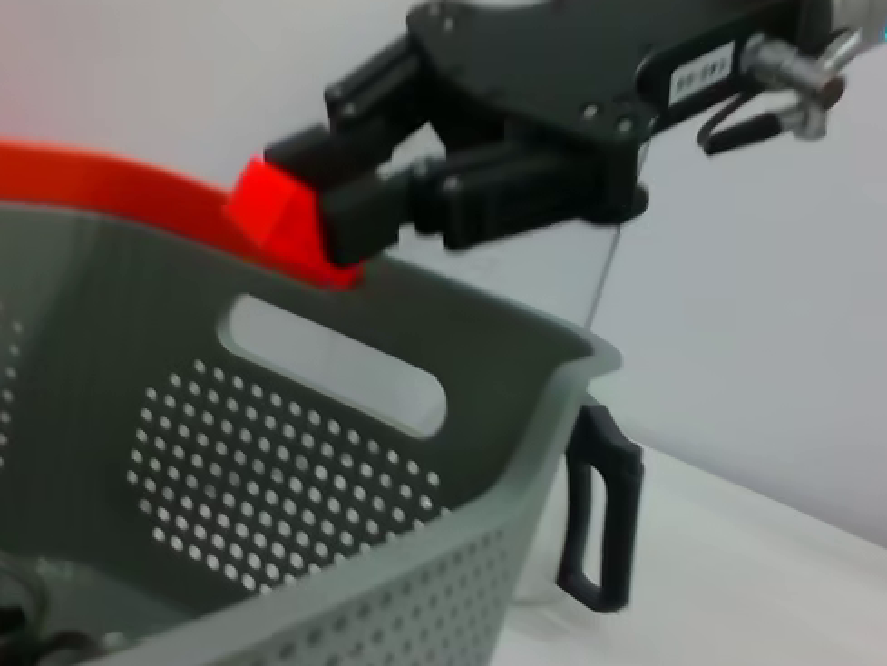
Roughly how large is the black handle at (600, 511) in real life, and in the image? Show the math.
Real size ≈ 10.6 cm
Edges: (594, 610), (608, 411)
Size in the image = √((608 − 594)² + (610 − 411)²) = 199 px
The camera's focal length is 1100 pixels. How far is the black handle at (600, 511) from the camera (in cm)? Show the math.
Distance = focal length × real size / size in the image = 1100 × 10.6 / 199 = 58.6 cm
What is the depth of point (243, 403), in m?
0.468
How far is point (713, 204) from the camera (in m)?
0.932
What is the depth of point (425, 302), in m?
0.420
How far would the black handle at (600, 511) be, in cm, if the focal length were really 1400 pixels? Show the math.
Distance = focal length × real size / size in the image = 1400 × 10.6 / 199 = 74.6 cm
